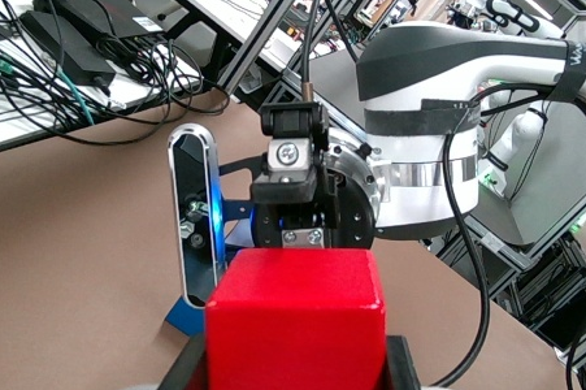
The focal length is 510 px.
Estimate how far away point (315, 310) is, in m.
0.140
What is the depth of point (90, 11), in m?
1.041
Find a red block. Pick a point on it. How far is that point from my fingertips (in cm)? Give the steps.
Where the fingertips would meet: at (297, 361), depth ~ 16.4 cm
Red block: at (294, 315), depth ~ 14.0 cm
Ahead = object depth - fingertip depth = 14.0 - 16.4 = -2.4 cm
Right of the fingertips ~ 0.1 cm
Down from the fingertips ~ -2.2 cm
Straight-line distance = sqrt(ahead**2 + right**2 + down**2) = sqrt((-2.4)**2 + 0.1**2 + (-2.2)**2) = 3.3 cm
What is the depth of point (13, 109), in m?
0.739
